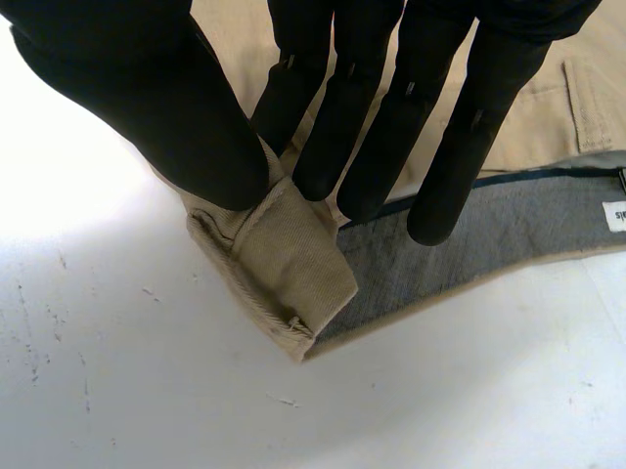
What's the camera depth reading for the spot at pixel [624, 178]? 9.2 inches
